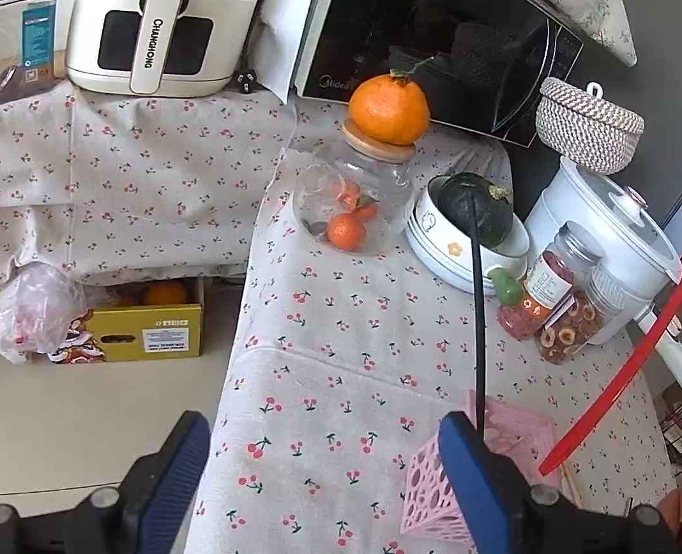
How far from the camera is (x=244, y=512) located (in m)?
0.221

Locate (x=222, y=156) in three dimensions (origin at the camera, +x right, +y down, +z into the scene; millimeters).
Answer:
(-157, -166, 497)

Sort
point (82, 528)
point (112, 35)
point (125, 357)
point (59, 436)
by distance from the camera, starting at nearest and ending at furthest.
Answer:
point (82, 528)
point (112, 35)
point (59, 436)
point (125, 357)

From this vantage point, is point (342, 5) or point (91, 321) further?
point (91, 321)

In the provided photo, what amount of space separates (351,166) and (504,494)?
359mm

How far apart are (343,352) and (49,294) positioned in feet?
1.179

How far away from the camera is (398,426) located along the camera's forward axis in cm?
30.6

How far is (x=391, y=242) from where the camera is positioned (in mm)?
482

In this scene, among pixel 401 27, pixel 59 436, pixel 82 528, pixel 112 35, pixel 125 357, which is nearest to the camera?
pixel 82 528

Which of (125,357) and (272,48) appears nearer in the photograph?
(272,48)

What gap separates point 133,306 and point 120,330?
5.0cm

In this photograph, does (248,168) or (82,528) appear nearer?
(82,528)

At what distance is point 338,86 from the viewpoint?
43.8 cm

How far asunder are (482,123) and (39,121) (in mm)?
624

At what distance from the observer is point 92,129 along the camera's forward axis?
1.220ft

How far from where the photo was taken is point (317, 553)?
21.4 cm

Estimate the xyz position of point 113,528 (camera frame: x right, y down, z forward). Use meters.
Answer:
(-0.046, 0.050, 0.058)

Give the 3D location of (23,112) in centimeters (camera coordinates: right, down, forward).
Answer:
(-35.7, -20.3, 31.1)

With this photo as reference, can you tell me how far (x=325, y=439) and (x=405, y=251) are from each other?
0.882 feet

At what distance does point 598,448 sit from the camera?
357 millimetres

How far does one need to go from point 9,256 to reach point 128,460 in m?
0.347

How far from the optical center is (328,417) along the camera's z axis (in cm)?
29.2

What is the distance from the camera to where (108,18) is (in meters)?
0.309
